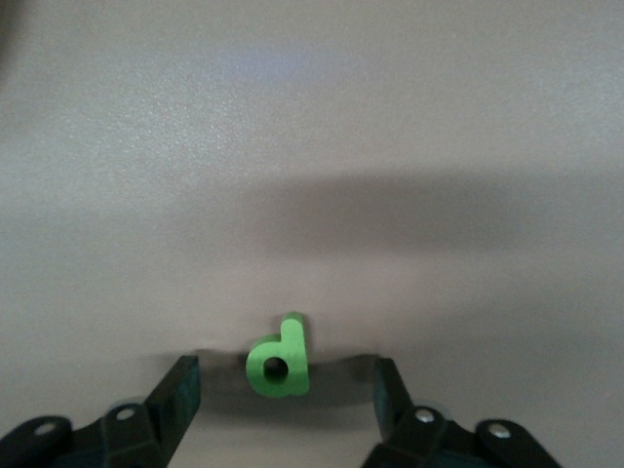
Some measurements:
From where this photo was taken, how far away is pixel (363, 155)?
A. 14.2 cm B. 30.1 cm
A

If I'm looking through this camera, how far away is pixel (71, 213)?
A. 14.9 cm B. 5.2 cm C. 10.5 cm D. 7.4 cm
A

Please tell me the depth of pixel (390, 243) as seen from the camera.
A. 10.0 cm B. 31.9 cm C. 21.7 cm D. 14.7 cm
D

